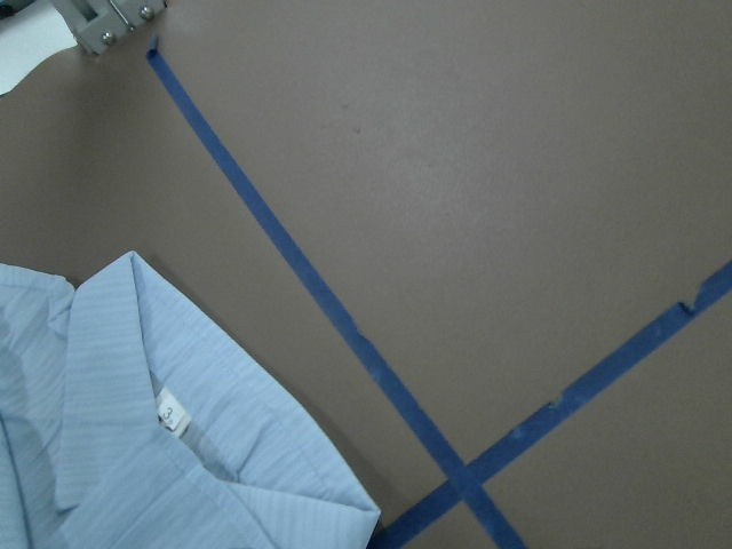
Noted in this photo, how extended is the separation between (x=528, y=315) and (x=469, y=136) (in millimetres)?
107

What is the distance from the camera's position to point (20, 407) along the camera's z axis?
0.953 feet

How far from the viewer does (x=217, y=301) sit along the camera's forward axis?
0.29 meters

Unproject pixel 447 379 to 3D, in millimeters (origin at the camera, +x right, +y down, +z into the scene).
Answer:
(37, 49, 245)

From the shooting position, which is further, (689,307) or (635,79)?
(635,79)

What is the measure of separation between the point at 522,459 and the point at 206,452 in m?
0.15

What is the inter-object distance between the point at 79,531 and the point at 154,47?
30.6cm

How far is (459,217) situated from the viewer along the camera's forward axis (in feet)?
0.91

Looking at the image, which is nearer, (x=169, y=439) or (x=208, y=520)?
(x=208, y=520)

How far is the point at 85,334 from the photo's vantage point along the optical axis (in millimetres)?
295

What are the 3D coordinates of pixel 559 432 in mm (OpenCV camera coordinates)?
(82, 68, 225)

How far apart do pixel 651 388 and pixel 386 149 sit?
180mm

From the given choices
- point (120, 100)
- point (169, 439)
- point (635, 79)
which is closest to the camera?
point (169, 439)

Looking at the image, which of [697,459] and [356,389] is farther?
[356,389]

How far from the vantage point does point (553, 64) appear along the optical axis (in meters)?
0.30

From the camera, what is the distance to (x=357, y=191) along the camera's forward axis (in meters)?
0.29

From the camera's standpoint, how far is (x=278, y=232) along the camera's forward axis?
0.30 meters

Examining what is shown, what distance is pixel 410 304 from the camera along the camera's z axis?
264 mm

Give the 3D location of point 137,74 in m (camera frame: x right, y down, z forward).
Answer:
(-0.160, -0.138, 0.369)

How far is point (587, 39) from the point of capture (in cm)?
30.0

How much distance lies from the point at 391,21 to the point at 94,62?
0.22 meters

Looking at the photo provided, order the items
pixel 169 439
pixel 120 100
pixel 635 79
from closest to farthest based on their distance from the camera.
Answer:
pixel 169 439 < pixel 635 79 < pixel 120 100

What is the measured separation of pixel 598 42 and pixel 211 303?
261 millimetres
